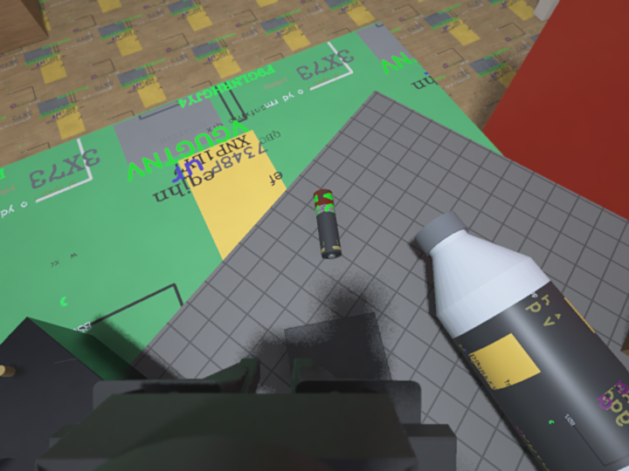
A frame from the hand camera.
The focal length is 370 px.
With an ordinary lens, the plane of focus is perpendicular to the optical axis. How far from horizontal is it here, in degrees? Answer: 24°
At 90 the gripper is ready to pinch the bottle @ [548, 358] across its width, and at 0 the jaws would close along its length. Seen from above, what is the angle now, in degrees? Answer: 61°
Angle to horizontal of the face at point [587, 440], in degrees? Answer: 35°
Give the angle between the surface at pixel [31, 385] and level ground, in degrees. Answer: 0°
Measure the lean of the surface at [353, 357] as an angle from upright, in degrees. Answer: 90°
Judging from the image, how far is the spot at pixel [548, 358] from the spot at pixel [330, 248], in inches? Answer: 5.3in
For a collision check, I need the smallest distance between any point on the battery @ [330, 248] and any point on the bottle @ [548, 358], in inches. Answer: 1.9in
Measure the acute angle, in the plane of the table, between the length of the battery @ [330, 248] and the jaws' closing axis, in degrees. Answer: 83°
